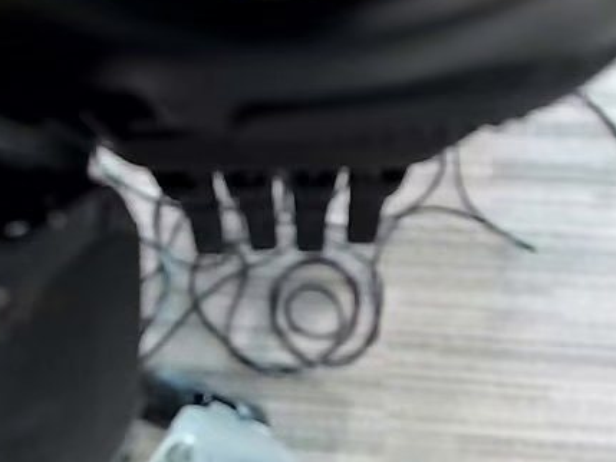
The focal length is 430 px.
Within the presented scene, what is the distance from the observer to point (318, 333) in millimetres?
533

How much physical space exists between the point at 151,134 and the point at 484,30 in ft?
0.147

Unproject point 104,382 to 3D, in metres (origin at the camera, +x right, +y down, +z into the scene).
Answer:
(-0.040, 0.030, 0.084)

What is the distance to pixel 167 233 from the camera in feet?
1.911

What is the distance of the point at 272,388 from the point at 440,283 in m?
0.250

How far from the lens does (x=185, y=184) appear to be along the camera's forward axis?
0.319ft

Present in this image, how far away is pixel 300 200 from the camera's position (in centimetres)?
11.2

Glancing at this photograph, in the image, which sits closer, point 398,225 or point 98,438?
point 98,438

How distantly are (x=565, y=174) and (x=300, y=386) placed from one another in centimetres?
45.5

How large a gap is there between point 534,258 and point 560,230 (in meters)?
0.055

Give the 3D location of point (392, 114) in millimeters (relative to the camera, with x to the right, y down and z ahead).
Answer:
(12, -16, 59)

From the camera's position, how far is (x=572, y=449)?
47.7 centimetres

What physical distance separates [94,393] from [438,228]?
1.761ft

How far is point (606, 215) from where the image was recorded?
565 millimetres

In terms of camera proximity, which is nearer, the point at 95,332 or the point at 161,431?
the point at 95,332

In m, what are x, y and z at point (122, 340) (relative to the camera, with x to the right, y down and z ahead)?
(-0.039, 0.023, 0.089)

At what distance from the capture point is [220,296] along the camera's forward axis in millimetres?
554

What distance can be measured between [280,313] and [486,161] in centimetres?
35.3

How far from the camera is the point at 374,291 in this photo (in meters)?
0.545

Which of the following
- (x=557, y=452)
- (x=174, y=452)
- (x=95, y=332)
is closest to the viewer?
(x=95, y=332)

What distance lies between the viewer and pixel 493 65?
0.173 ft

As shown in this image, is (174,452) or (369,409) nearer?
(174,452)

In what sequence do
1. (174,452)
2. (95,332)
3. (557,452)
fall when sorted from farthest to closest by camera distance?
1. (557,452)
2. (174,452)
3. (95,332)
